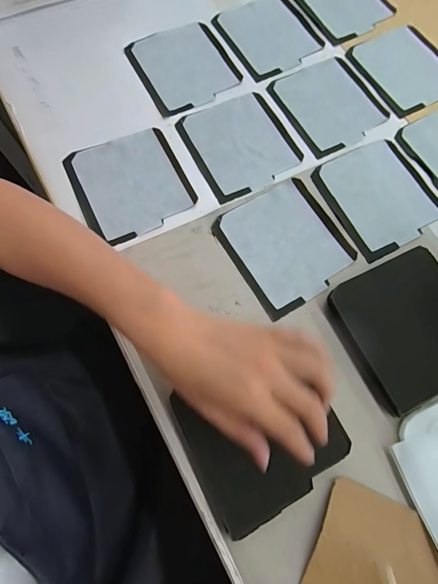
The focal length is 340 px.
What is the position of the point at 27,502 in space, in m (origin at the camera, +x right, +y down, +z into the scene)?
(-0.140, 0.153, 0.245)

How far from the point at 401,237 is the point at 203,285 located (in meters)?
0.24

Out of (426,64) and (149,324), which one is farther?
(426,64)

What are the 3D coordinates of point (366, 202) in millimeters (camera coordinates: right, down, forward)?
(177, -109, 408)

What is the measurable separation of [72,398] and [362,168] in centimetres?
45.5

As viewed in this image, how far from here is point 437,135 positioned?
44.3 cm

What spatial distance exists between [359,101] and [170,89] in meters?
0.26

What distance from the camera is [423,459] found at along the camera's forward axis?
30.8cm

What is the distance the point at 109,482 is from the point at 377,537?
0.957ft

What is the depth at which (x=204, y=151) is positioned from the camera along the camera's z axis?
41.8 cm

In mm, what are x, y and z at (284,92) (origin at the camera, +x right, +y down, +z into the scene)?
(89, -272, 461)

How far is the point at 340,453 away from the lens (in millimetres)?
310

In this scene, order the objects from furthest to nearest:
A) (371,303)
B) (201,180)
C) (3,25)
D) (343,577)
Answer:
(3,25) > (201,180) > (371,303) > (343,577)

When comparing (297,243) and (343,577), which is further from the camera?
(297,243)

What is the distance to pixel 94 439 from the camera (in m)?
0.41

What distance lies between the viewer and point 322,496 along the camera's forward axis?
0.994ft

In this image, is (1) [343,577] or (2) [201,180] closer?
(1) [343,577]

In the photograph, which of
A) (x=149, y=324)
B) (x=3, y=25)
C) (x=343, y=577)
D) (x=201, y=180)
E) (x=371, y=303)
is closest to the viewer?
(x=149, y=324)

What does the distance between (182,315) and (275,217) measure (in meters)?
0.20

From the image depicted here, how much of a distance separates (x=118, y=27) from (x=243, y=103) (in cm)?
27.3

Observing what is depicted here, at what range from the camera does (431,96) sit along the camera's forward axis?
457mm

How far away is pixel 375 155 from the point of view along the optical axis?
431 millimetres

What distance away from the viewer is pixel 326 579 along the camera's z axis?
287 mm
